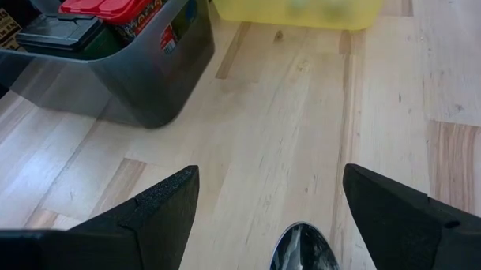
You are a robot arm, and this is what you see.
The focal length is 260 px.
Prompt: From the camera's point of view, which way should the gripper move to get away from the red lid, right or left?
A: left B: right
Response: B: right

Prompt: Is the red lid's pixel x-coordinate less than half the image width?
A: no B: yes
Response: B: yes

